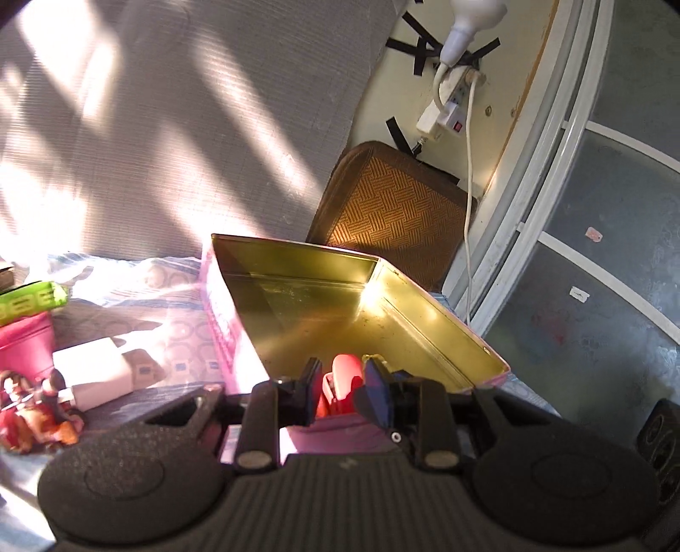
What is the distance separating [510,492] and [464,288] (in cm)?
72.6

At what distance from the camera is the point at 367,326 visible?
46.9 centimetres

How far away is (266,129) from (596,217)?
0.598 m

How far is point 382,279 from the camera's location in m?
0.557

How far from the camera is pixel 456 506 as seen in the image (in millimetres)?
43

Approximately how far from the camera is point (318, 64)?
1.125 feet

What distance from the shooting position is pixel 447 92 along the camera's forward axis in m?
0.417

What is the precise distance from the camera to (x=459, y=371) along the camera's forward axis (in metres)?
0.422

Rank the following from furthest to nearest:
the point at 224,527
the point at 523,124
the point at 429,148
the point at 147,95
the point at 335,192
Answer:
the point at 523,124
the point at 429,148
the point at 335,192
the point at 147,95
the point at 224,527

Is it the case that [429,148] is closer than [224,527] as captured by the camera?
No

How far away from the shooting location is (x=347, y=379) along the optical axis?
10.48 inches

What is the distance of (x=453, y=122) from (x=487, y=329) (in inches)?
17.32

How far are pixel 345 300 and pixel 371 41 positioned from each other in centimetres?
41.2

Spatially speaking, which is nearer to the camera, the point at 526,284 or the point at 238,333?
the point at 238,333

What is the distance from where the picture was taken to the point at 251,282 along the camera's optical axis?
0.442 metres

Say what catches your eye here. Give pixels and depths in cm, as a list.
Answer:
- tin (429, 314): 47.3 cm

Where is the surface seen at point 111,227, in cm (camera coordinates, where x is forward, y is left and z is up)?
(32.5, 31.2, 8.6)

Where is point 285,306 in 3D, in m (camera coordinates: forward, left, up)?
(0.429, 0.086, -0.020)
